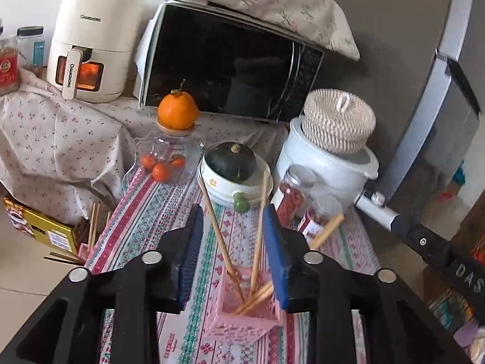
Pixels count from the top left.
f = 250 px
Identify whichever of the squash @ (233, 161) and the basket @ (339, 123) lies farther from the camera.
the squash
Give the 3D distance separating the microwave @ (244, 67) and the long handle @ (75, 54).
40.6 cm
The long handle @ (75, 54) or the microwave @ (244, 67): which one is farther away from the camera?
the microwave
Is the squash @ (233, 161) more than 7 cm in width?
yep
